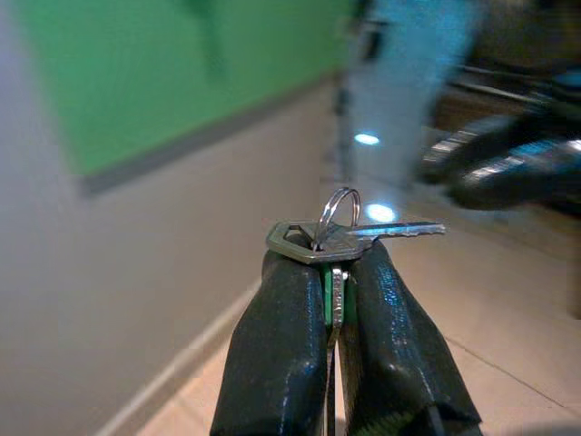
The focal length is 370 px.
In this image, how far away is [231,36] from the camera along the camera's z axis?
1.643 feet

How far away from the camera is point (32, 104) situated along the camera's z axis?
1.154ft

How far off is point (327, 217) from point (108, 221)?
0.472 m

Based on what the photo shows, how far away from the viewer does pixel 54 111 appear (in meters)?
0.365

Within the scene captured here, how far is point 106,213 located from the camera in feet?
1.591

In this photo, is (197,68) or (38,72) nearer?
(38,72)

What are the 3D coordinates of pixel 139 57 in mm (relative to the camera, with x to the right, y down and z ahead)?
(-176, -182, 408)

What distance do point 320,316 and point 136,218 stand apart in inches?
20.53

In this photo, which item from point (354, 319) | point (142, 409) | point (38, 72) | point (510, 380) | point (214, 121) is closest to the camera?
point (354, 319)

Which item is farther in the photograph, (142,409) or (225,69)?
(142,409)

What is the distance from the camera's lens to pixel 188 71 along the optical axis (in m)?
0.468

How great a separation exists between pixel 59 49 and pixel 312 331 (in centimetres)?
40.3

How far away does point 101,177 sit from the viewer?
45.1cm

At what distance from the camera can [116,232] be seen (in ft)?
1.685

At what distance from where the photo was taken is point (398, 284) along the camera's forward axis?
2.88 inches

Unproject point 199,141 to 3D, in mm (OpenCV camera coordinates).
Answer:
(-148, -120, 560)

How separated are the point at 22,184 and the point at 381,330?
1.448 ft

